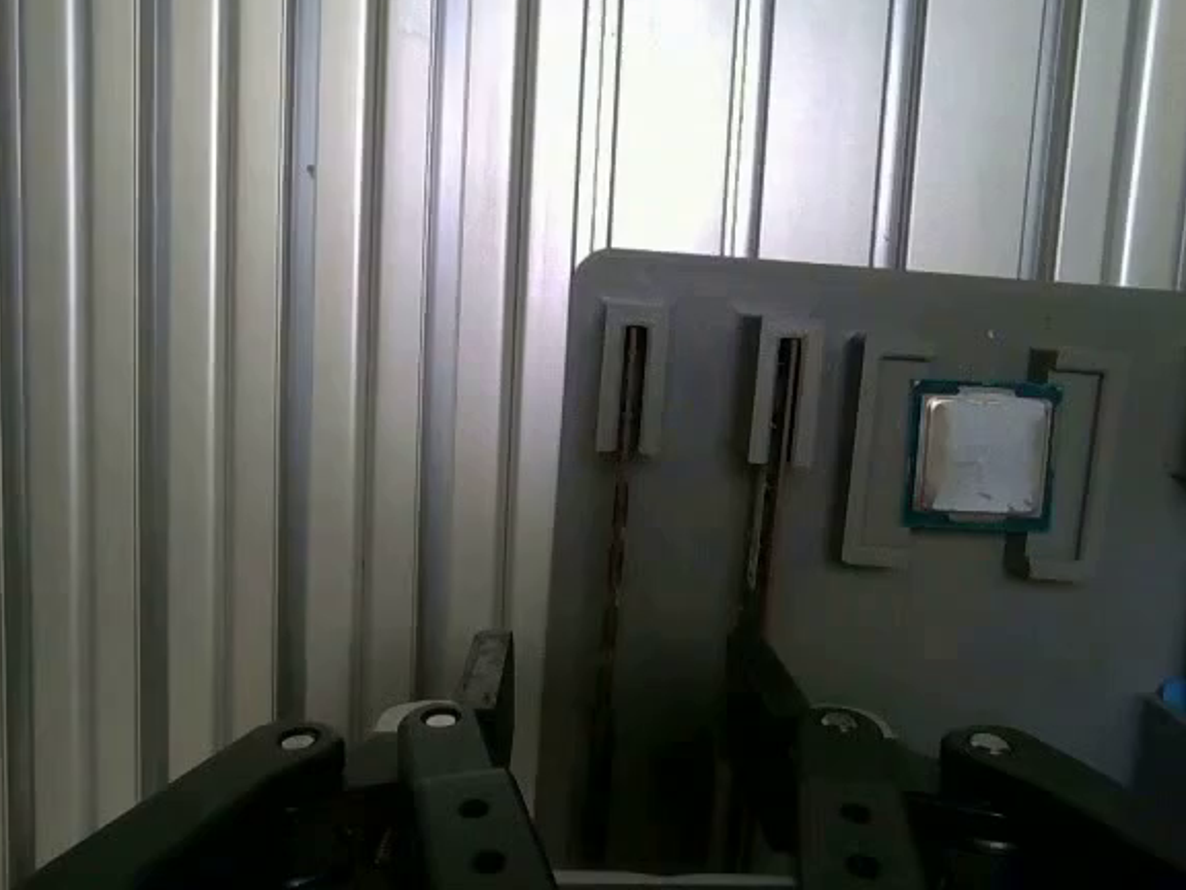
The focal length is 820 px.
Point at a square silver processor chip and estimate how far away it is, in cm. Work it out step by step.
Location: (985, 437)
Opposite edges: (976, 522), (986, 389)
Size in the image = sqrt((986 - 976)^2 + (522 - 389)^2) = 133 px
Actual size: about 3.3 cm
Depth = focal length * actual size / size in the image = 820 * 3.3 / 133 = 20.3 cm
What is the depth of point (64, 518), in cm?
22.5
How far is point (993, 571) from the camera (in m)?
0.212
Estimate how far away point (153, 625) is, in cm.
22.7
